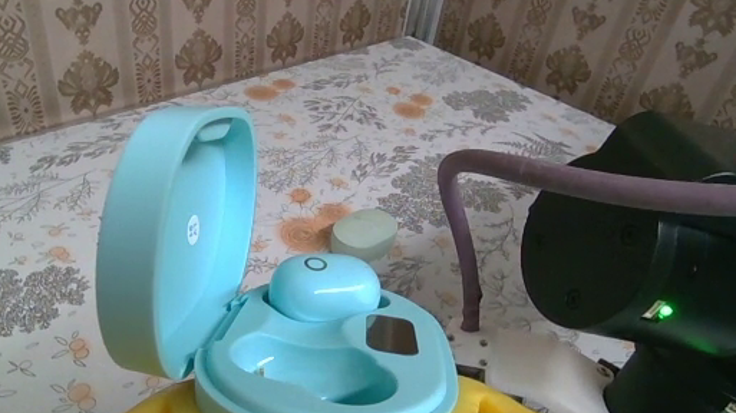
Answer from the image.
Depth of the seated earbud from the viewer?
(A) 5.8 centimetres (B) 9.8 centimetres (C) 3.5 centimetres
B
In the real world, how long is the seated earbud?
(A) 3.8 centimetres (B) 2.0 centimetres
B
